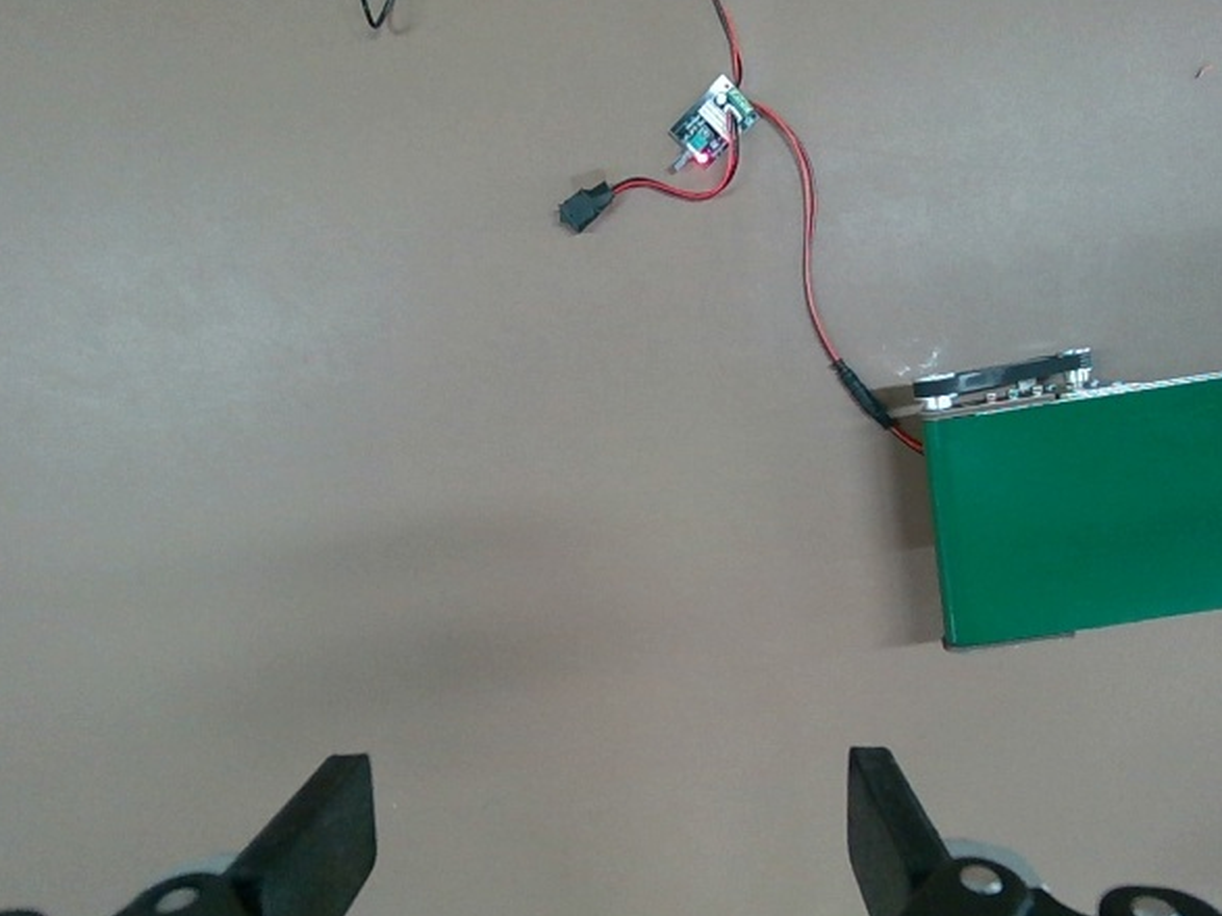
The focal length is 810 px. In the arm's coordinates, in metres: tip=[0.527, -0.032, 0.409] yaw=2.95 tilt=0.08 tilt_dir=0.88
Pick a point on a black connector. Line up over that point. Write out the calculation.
Black connector: pixel (579, 211)
Where the gripper would land: (675, 458)
Error right in the image ~ -0.060 m
Error up in the image ~ 0.171 m
Image right, in the arm's axes = (cos(yaw), sin(yaw)) = (cos(2.95), sin(2.95)) = (-0.982, 0.190)
Image up, in the arm's axes = (-sin(yaw), cos(yaw)) = (-0.190, -0.982)
Move = error right * image right + error up * image up = -0.060 * (-0.982, 0.190) + 0.171 * (-0.190, -0.982) = (0.026, -0.179) m
Target = tip + move = (0.527, -0.032) + (0.026, -0.179) = (0.553, -0.211) m
Distance to move = sqrt(0.026**2 + (-0.179)**2) = 0.181 m
Lined up already (within 0.02 m)? 0.181 >= 0.02, so no
